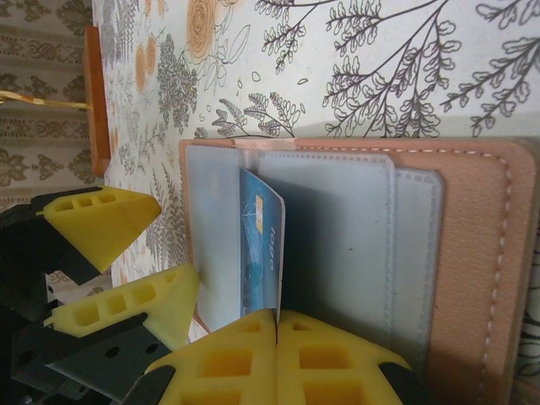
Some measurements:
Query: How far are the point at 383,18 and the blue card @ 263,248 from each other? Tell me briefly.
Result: Close to 7.1 cm.
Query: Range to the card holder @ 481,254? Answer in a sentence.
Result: The card holder @ 481,254 sits about 5.8 cm away.
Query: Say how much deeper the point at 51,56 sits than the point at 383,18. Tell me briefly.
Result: 53.4 cm, approximately.
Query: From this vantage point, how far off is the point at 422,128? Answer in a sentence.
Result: I'd estimate 6.9 cm.
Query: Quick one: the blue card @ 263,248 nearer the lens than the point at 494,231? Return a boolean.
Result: False
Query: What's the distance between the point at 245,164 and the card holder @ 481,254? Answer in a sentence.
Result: I get 8.6 cm.
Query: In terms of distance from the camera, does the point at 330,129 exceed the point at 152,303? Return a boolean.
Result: False
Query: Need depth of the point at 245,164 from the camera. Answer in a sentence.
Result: That's 12.5 cm.
